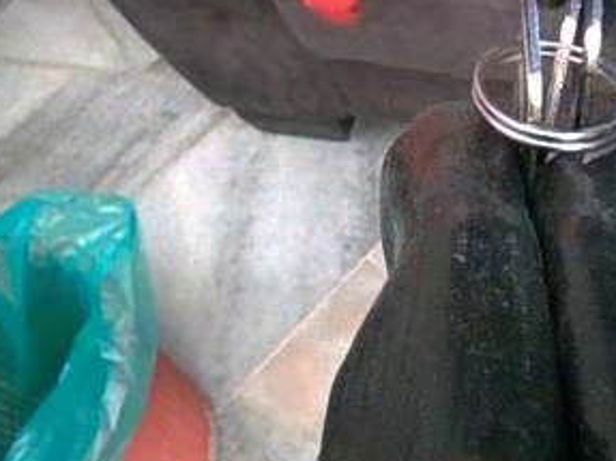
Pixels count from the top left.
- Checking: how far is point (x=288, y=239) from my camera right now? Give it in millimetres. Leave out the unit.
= 1031
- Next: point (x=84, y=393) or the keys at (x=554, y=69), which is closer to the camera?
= keys at (x=554, y=69)
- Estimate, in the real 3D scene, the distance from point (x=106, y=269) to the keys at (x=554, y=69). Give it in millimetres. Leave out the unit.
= 694
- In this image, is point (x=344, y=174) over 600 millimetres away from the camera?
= yes
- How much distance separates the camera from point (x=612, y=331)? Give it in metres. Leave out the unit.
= 0.061
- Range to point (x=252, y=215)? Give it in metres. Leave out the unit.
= 1.059
